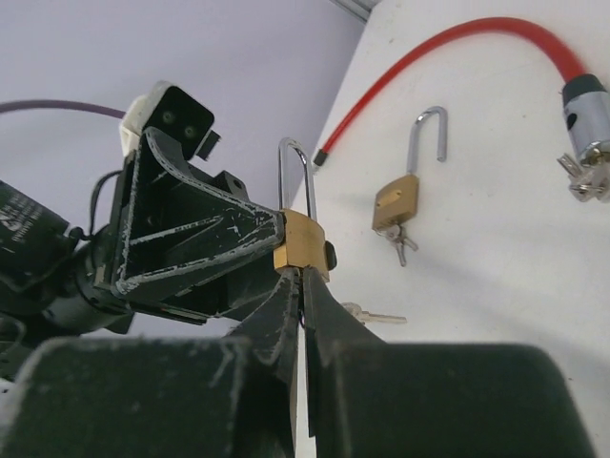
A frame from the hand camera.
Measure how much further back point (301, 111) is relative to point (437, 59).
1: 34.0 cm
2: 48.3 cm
1: 34.0 cm
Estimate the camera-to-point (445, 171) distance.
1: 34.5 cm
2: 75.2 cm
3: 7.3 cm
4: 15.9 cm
1: 34.5 cm
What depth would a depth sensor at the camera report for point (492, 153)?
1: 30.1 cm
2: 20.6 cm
1: 30.1 cm
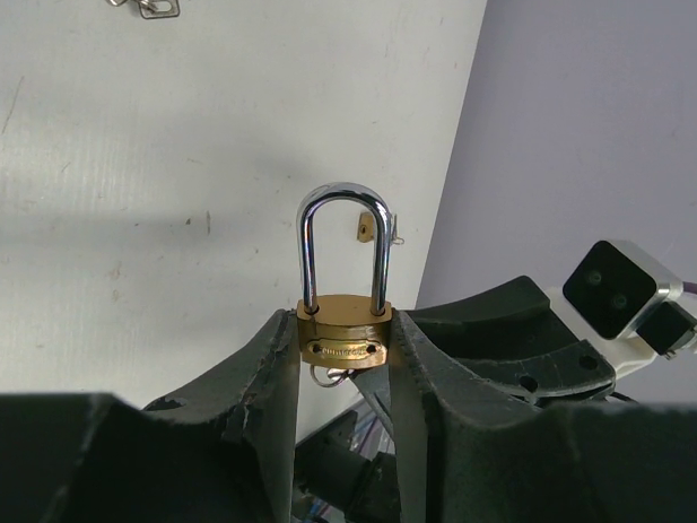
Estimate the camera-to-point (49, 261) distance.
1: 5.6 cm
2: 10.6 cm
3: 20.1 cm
3: 20.1 cm
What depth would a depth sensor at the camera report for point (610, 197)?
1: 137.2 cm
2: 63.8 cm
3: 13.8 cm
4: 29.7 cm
2: 63.8 cm
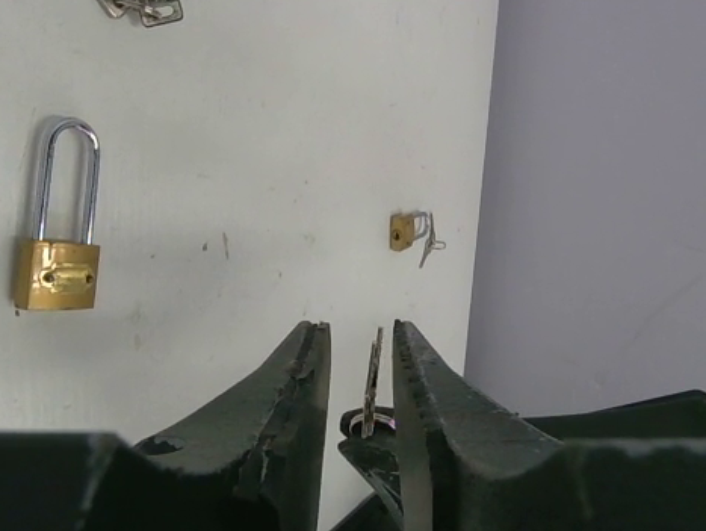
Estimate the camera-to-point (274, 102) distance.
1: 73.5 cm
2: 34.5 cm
2: 34.5 cm
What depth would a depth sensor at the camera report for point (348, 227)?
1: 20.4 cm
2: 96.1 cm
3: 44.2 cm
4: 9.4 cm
3: 44.2 cm
